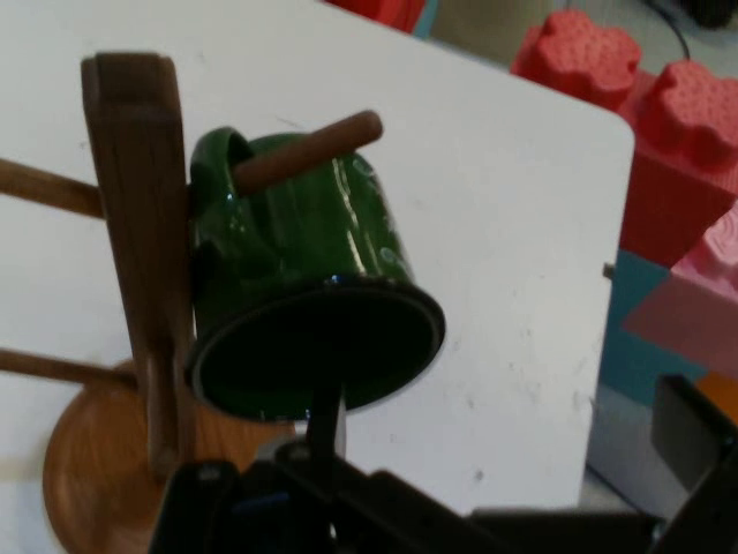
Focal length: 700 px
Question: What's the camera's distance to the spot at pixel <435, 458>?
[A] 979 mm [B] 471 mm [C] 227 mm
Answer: B

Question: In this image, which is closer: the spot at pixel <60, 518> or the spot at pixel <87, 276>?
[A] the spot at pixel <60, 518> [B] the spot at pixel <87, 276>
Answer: A

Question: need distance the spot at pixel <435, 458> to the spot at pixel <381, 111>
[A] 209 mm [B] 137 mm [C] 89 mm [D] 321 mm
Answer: D

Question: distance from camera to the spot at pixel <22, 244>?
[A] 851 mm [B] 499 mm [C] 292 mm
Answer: B

